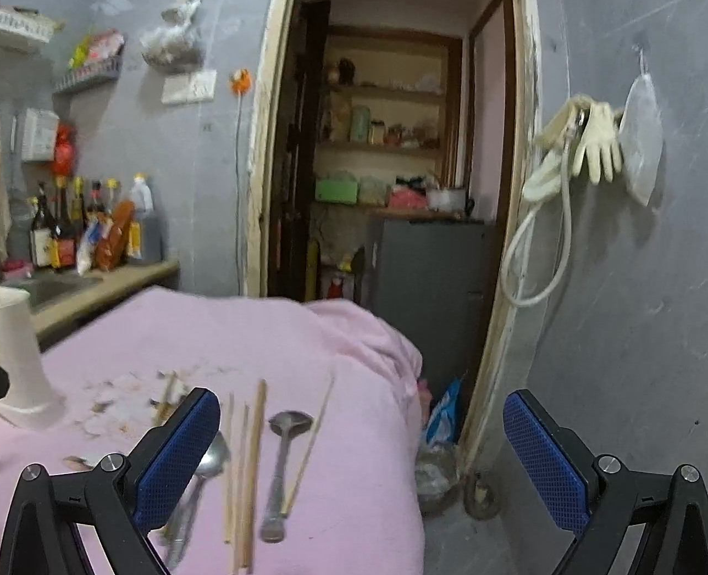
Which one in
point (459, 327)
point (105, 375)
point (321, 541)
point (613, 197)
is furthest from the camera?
point (459, 327)

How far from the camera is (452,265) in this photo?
123.7 centimetres

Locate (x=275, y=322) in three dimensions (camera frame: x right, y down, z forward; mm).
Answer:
(-120, 53, 509)

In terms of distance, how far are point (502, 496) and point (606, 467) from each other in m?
1.150

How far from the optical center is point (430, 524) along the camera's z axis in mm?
870

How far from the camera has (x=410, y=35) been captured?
5.619ft

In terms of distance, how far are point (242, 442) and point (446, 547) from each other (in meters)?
0.914

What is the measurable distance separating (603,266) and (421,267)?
2.293ft

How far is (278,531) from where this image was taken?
0.176 meters

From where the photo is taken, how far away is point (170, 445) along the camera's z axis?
0.074 metres

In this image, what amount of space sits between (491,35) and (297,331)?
1.794 m

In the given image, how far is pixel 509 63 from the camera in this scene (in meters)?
0.792

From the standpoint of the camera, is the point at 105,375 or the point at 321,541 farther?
the point at 105,375

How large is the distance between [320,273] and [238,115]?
135.2 cm

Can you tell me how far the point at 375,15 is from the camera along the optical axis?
1650 millimetres

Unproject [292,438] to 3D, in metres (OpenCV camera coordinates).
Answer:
(-0.055, 0.134, 0.276)

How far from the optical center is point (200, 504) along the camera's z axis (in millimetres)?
190

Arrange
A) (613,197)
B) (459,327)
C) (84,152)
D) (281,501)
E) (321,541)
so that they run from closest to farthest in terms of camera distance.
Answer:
1. (321,541)
2. (281,501)
3. (613,197)
4. (84,152)
5. (459,327)

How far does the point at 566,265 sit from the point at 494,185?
0.781m

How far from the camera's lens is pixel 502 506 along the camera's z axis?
2.859 ft

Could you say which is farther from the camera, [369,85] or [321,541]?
[369,85]

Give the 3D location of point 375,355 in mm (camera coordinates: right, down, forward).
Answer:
(26, 84, 415)
